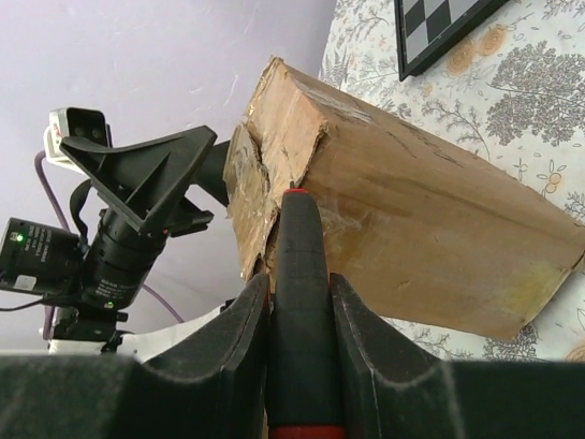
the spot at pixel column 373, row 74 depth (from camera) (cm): 60.7
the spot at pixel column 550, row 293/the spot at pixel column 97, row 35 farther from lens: spot at pixel column 97, row 35
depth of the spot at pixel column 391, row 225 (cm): 22.2
